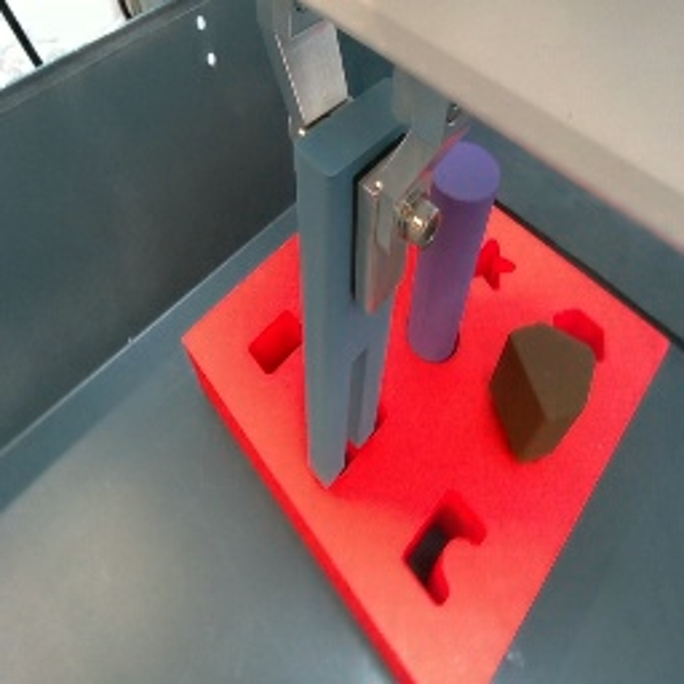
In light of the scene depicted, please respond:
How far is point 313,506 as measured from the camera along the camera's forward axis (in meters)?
0.23

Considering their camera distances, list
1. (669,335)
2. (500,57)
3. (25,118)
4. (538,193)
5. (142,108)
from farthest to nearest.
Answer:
(538,193)
(669,335)
(142,108)
(25,118)
(500,57)

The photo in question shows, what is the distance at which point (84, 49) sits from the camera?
0.26 meters

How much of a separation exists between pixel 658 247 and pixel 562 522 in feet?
0.71

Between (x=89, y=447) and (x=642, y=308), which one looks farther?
(x=642, y=308)

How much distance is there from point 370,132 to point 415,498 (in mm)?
157

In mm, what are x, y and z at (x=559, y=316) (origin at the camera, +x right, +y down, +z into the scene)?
(154, -13, 283)

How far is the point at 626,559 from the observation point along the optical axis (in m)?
0.26

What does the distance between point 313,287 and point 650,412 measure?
29.0 centimetres

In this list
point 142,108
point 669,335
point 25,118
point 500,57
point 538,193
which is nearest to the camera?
point 500,57

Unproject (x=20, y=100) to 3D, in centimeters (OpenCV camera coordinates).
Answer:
(-18.6, -10.7, 24.5)

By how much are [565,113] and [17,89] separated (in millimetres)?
300

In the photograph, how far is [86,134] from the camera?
0.893 ft

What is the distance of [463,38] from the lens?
0.07m

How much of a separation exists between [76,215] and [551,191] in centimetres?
38.0

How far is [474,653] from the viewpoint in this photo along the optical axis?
0.639ft

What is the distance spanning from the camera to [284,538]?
0.883 ft

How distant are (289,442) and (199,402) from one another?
0.337ft

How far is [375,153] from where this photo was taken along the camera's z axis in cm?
12.1

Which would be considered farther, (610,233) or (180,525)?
(610,233)

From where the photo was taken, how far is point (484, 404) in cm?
25.2

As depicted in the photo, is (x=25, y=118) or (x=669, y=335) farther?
(x=669, y=335)

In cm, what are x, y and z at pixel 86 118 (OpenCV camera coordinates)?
(-16.1, -10.9, 26.9)
